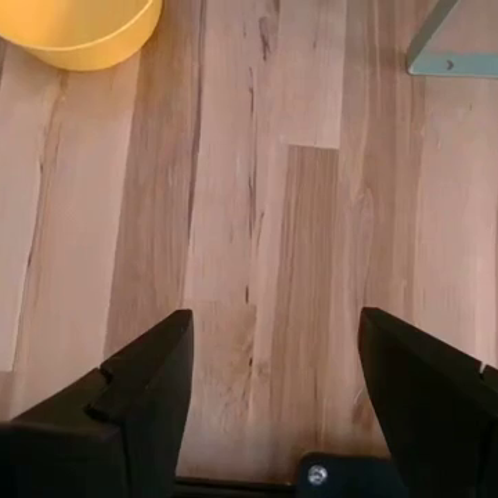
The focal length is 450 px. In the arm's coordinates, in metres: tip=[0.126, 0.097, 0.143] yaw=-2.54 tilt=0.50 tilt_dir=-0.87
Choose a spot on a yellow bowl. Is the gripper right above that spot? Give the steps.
Yellow bowl: at (69, 29)
Where the gripper would land: (270, 318)
Gap right in the picture ≈ -0.130 m
Gap up in the picture ≈ 0.184 m
Picture right, in the arm's axes = (cos(yaw), sin(yaw)) = (cos(-2.54), sin(-2.54)) = (-0.824, -0.566)
Picture up, in the arm's axes = (-sin(yaw), cos(yaw)) = (0.566, -0.824)
Move = gap right * picture right + gap up * picture up = -0.130 * (-0.824, -0.566) + 0.184 * (0.566, -0.824) = (0.211, -0.078) m
Goal = tip + move = (0.126, 0.097) + (0.211, -0.078) = (0.337, 0.019) m
Distance to move = sqrt(0.211^2 + (-0.078)^2) = 0.225 m
Lined up (within 0.02 m)? 0.225 >= 0.02, so no
